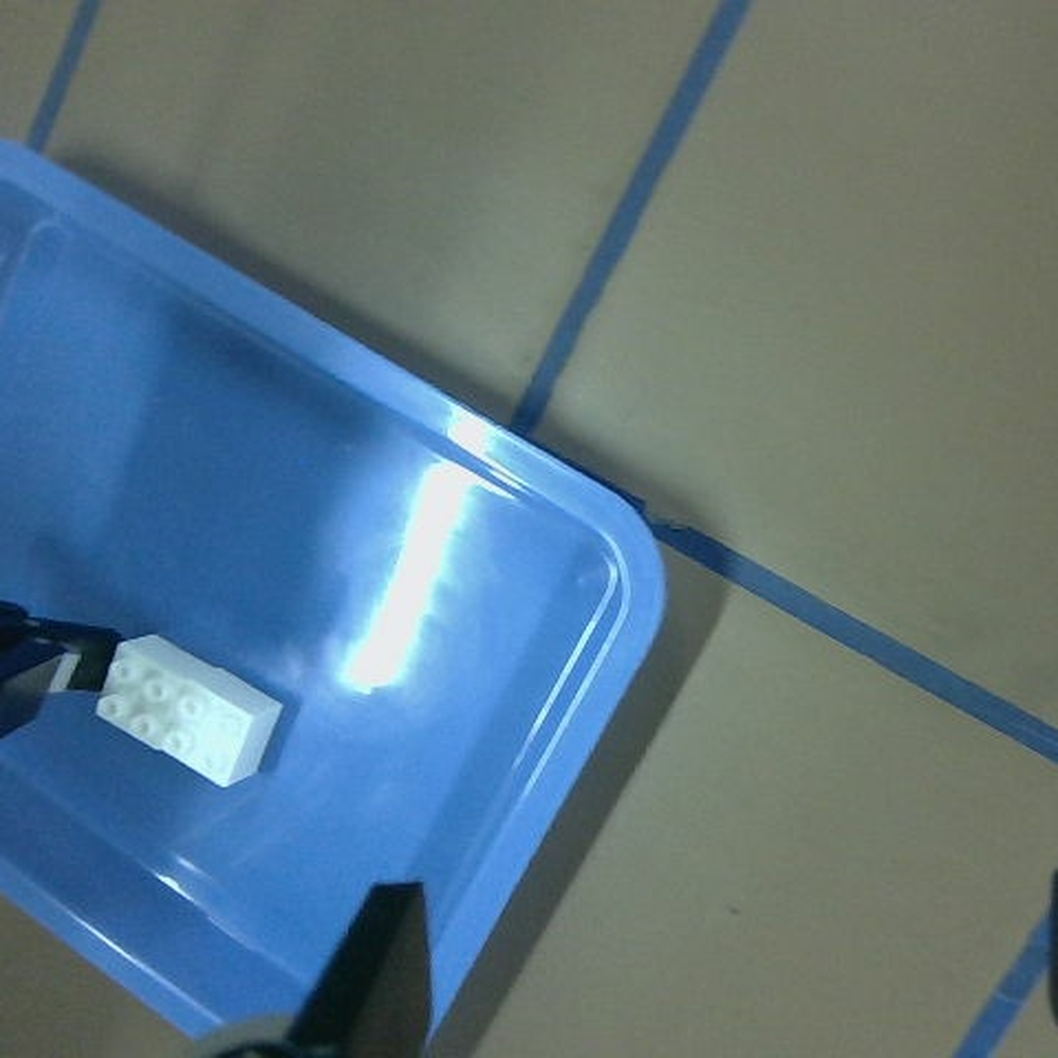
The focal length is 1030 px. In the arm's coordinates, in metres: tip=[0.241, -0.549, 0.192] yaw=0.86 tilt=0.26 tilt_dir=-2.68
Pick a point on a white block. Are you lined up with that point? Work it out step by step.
White block: at (184, 706)
Where the gripper would land: (831, 690)
Offset right in the picture: about -0.242 m
Offset up in the picture: about -0.007 m
Picture right, in the arm's axes = (cos(yaw), sin(yaw)) = (cos(0.86), sin(0.86)) = (0.652, 0.758)
Picture up, in the arm's axes = (-sin(yaw), cos(yaw)) = (-0.758, 0.652)
Move = offset right * picture right + offset up * picture up = -0.242 * (0.652, 0.758) + (-0.007) * (-0.758, 0.652) = (-0.152, -0.188) m
Goal = tip + move = (0.241, -0.549) + (-0.152, -0.188) = (0.089, -0.737) m
Distance to move = sqrt((-0.152)^2 + (-0.188)^2) = 0.242 m
Lined up (within 0.02 m)? 0.242 >= 0.02, so no
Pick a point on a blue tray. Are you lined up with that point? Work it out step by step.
Blue tray: at (190, 463)
Where the gripper would land: (831, 690)
Offset right in the picture: about -0.247 m
Offset up in the picture: about 0.085 m
Picture right, in the arm's axes = (cos(yaw), sin(yaw)) = (cos(0.86), sin(0.86)) = (0.652, 0.758)
Picture up, in the arm's axes = (-sin(yaw), cos(yaw)) = (-0.758, 0.652)
Move = offset right * picture right + offset up * picture up = -0.247 * (0.652, 0.758) + 0.085 * (-0.758, 0.652) = (-0.225, -0.132) m
Goal = tip + move = (0.241, -0.549) + (-0.225, -0.132) = (0.016, -0.681) m
Distance to move = sqrt((-0.225)^2 + (-0.132)^2) = 0.261 m
Lined up (within 0.02 m)? 0.261 >= 0.02, so no
